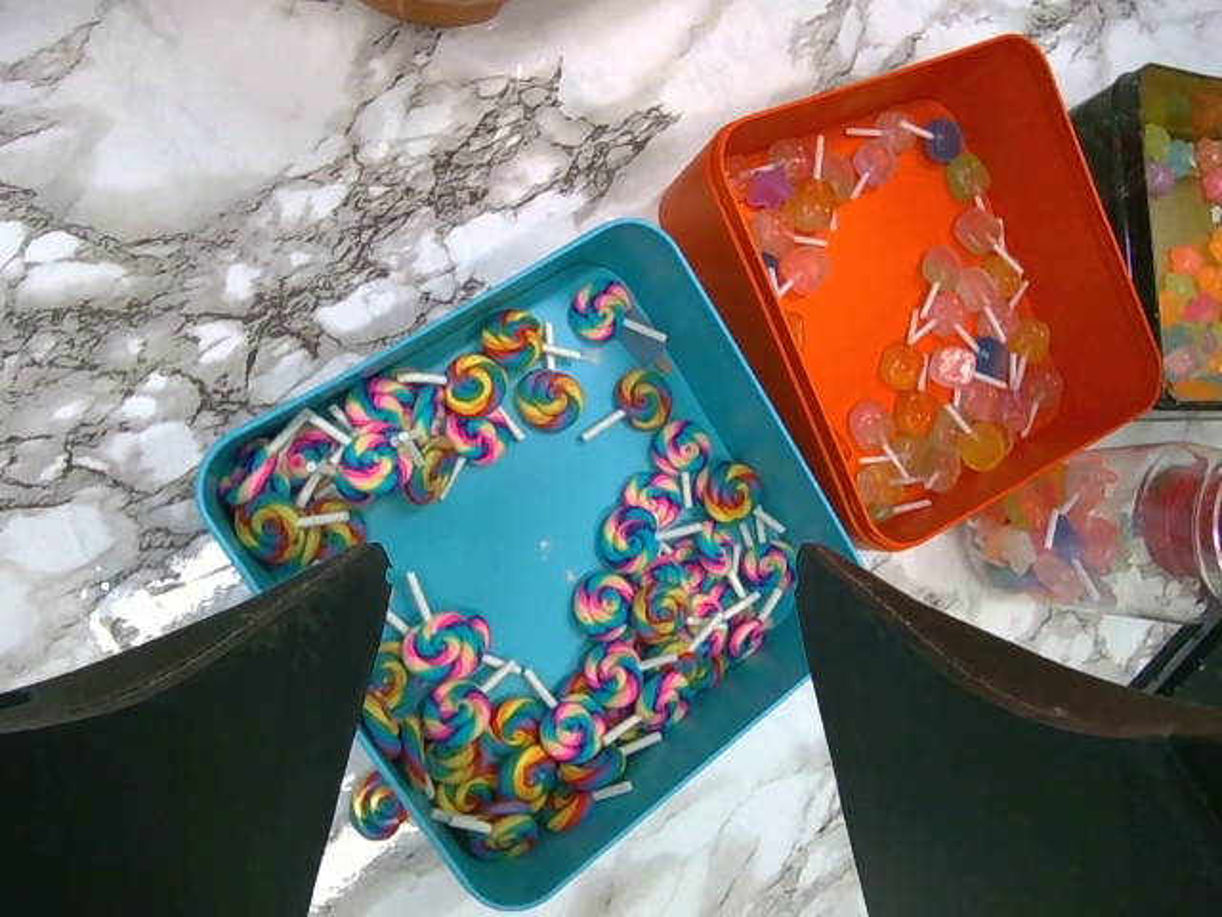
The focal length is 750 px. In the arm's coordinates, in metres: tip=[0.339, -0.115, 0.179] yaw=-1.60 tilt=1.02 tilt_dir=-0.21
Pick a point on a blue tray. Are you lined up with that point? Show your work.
Blue tray: at (499, 553)
Where the gripper would land if it went straight down: (485, 559)
Error right in the picture ≈ 0.006 m
Error up in the picture ≈ 0.003 m
Picture right, in the arm's axes = (cos(yaw), sin(yaw)) = (cos(-1.60), sin(-1.60)) = (-0.029, -1.000)
Picture up, in the arm's axes = (-sin(yaw), cos(yaw)) = (1.000, -0.029)
Move = error right × picture right + error up × picture up = 0.006 × (-0.029, -1.000) + 0.003 × (1.000, -0.029) = (0.003, -0.006) m
New position = tip + move = (0.339, -0.115) + (0.003, -0.006) = (0.342, -0.121) m
Length of the move = √(0.003² + (-0.006)²) = 0.007 m
Lined up (within 0.02 m)? 0.007 < 0.02, so yes
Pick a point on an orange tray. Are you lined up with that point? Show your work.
Orange tray: at (995, 86)
Where the gripper would land if it went straight down: (485, 559)
Error right in the picture ≈ 0.234 m
Error up in the picture ≈ 0.225 m
Picture right, in the arm's axes = (cos(yaw), sin(yaw)) = (cos(-1.60), sin(-1.60)) = (-0.029, -1.000)
Picture up, in the arm's axes = (-sin(yaw), cos(yaw)) = (1.000, -0.029)
Move = error right × picture right + error up × picture up = 0.234 × (-0.029, -1.000) + 0.225 × (1.000, -0.029) = (0.218, -0.241) m
New position = tip + move = (0.339, -0.115) + (0.218, -0.241) = (0.557, -0.356) m
Length of the move = √(0.218² + (-0.241)²) = 0.325 m
Lined up (within 0.02 m)? 0.325 ≥ 0.02, so no
